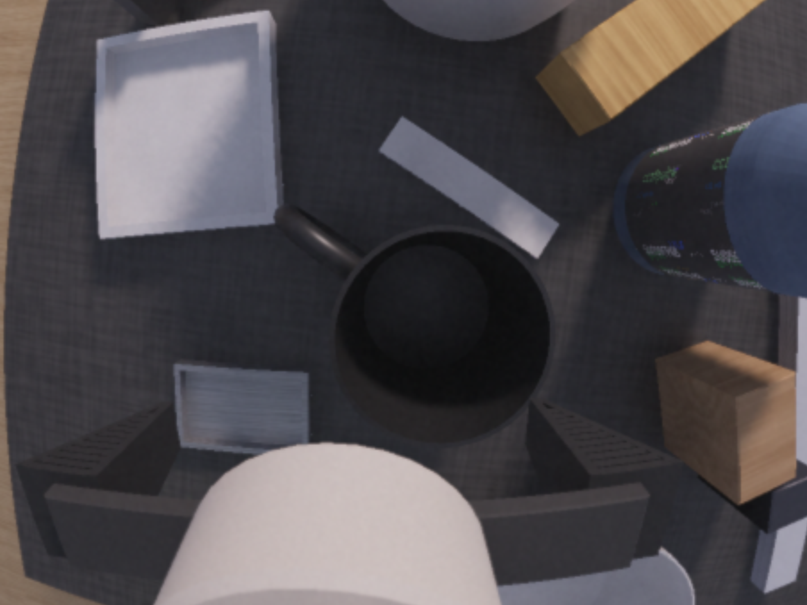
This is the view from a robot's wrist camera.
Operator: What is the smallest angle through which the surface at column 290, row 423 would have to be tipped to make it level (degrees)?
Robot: about 0°
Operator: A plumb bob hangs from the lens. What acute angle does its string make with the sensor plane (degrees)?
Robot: about 82°
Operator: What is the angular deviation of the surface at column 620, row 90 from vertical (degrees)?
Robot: about 90°
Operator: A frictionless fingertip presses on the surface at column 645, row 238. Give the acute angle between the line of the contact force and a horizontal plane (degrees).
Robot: about 0°
